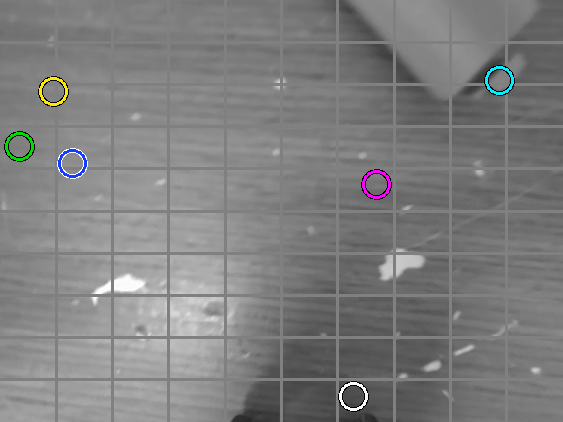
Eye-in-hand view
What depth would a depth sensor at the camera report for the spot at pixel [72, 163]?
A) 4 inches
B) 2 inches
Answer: A) 4 inches
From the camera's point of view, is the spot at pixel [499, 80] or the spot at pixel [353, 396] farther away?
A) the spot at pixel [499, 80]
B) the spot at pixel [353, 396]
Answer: B) the spot at pixel [353, 396]
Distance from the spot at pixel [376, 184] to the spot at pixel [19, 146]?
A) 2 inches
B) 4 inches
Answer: B) 4 inches
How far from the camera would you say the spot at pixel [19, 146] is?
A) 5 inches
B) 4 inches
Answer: B) 4 inches
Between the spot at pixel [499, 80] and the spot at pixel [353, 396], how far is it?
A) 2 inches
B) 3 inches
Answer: B) 3 inches
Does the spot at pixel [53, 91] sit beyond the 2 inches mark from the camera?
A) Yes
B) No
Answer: A) Yes
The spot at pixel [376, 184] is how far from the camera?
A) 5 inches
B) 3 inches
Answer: B) 3 inches
